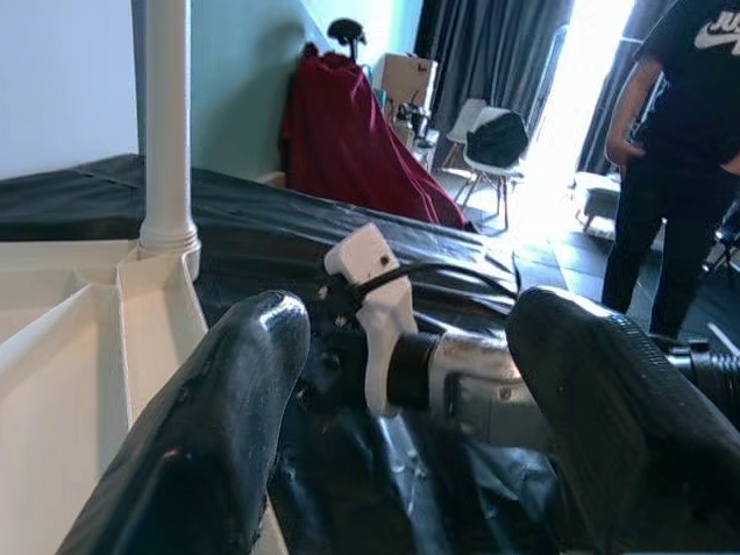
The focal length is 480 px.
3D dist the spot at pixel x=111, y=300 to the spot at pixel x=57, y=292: 5.4 cm
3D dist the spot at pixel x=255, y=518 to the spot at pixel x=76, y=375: 27.4 cm
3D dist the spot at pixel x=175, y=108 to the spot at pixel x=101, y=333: 20.7 cm
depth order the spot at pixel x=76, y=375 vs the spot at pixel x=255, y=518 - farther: The spot at pixel x=76, y=375
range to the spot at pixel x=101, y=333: 33.3 cm
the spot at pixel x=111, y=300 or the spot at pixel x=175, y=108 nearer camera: The spot at pixel x=111, y=300
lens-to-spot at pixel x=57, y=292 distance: 37.2 cm
